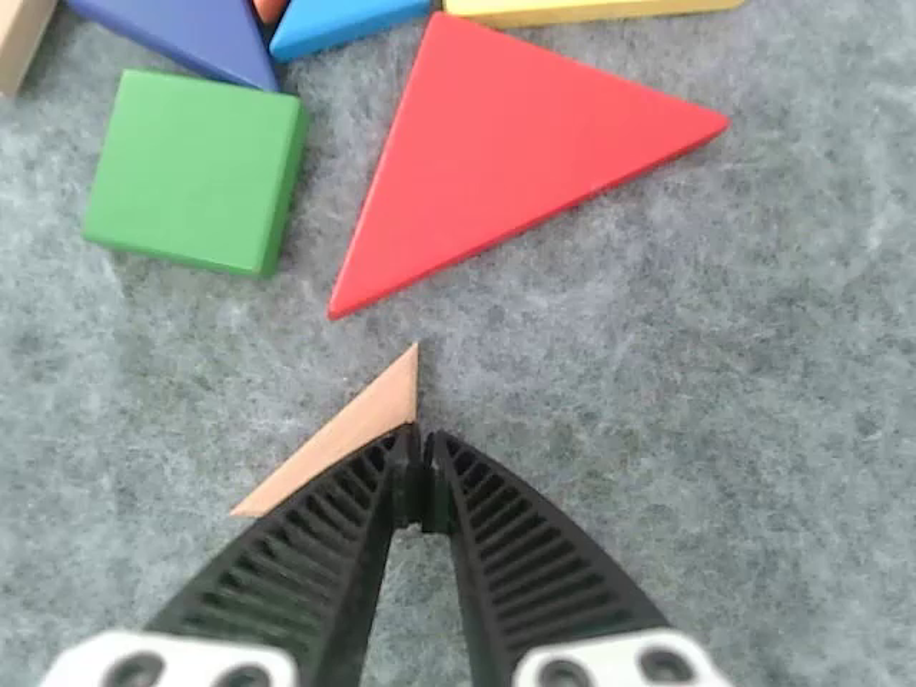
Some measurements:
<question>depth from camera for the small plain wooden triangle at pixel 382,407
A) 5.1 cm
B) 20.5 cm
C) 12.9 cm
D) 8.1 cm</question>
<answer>C</answer>
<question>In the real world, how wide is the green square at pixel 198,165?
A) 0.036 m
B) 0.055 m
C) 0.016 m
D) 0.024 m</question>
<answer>A</answer>
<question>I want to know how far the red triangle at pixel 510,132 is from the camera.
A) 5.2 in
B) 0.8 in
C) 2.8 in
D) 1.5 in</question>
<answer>A</answer>
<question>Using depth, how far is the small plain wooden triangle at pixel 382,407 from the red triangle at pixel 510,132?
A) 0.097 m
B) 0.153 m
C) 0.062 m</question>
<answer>C</answer>
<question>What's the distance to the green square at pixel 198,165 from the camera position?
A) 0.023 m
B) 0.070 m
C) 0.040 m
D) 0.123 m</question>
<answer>D</answer>
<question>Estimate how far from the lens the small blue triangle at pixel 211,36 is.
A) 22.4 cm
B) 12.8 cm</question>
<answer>B</answer>
